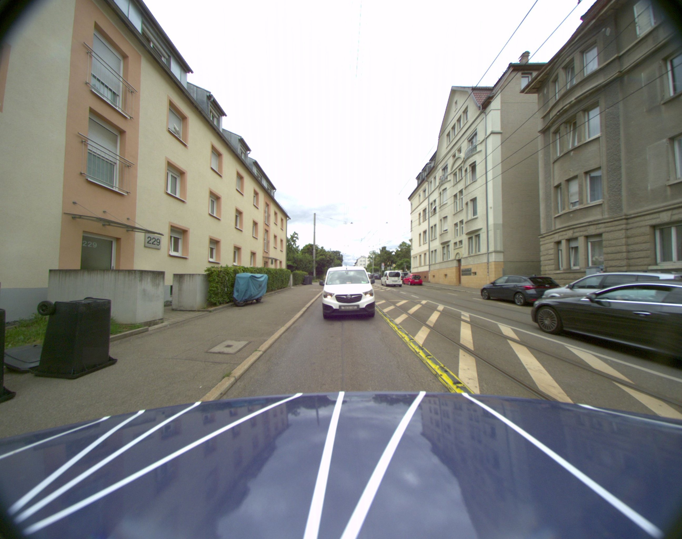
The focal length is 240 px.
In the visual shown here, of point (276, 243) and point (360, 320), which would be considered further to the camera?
point (276, 243)

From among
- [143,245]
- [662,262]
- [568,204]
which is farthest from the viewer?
[568,204]

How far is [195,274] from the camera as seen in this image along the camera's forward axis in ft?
39.2

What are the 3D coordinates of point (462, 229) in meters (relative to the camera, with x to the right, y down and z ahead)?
(12.42, -4.46, 24.84)

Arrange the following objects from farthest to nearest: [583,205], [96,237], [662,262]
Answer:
[583,205] → [662,262] → [96,237]

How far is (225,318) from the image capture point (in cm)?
797

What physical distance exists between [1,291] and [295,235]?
36886mm

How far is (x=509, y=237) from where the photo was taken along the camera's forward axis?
62.6ft

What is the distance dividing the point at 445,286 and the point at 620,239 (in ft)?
52.9

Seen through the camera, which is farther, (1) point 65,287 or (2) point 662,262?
(2) point 662,262

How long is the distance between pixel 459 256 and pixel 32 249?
1076 inches

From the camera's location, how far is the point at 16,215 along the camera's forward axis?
539 centimetres

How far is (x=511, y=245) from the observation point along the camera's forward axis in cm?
1899

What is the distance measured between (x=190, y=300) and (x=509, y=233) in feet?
71.7

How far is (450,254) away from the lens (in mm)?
27674

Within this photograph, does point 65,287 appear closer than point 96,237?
Yes

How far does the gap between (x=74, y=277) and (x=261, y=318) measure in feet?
15.1

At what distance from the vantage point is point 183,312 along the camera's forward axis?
8.07 metres

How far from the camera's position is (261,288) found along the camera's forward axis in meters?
10.6

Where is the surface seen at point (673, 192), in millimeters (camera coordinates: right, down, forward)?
(12489, -3002, 9041)

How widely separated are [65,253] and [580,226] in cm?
2035

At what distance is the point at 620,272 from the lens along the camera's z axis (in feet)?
34.9

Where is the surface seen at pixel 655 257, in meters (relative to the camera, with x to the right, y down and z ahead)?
(12.66, -0.59, 9.70)
